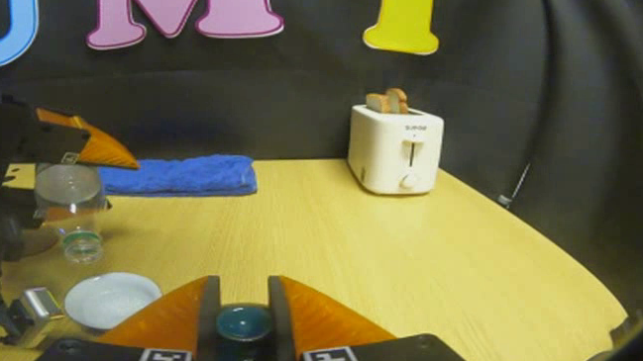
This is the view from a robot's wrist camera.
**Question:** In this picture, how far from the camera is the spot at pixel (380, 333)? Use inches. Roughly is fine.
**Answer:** 4 inches

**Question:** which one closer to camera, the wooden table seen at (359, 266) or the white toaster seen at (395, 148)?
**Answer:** the wooden table

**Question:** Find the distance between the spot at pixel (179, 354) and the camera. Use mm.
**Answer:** 66 millimetres

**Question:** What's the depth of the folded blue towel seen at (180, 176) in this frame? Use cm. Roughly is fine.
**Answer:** 56 centimetres

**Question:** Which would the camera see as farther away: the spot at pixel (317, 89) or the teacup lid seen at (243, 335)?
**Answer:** the spot at pixel (317, 89)

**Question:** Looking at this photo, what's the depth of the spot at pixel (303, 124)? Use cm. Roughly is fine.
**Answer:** 68 centimetres

